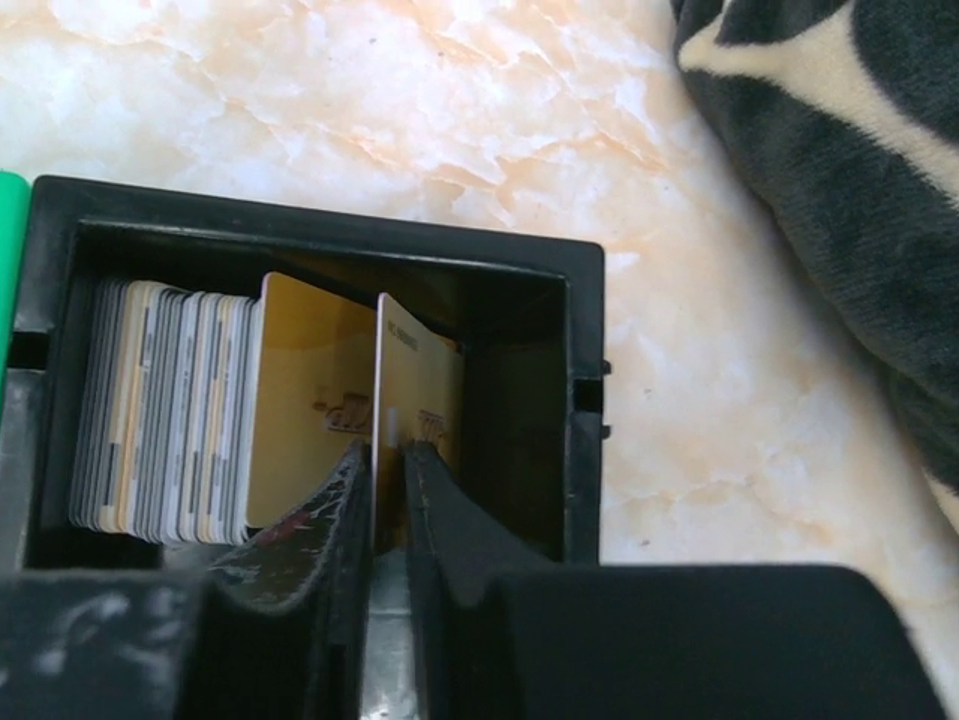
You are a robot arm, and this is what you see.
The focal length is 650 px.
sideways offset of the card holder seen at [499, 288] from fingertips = right by 0.024 m
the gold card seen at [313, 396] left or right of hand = left
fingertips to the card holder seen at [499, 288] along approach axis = 0.026 m
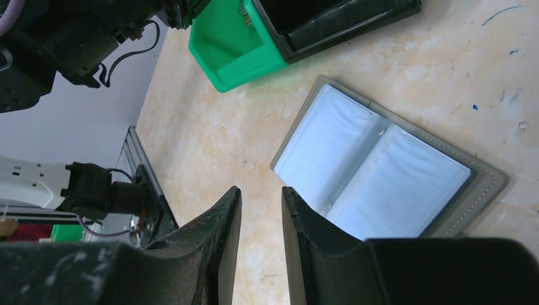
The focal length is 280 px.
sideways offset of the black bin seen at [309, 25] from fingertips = right by 0.038 m
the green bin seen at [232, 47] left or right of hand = left
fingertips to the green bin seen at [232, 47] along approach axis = 0.269 m
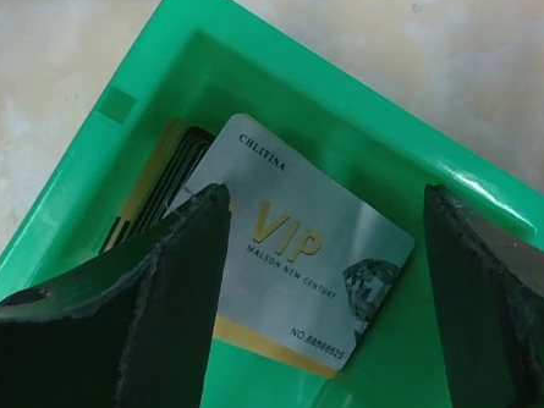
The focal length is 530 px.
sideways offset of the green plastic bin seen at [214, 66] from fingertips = left by 0.030 m
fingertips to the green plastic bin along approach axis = 0.024 m
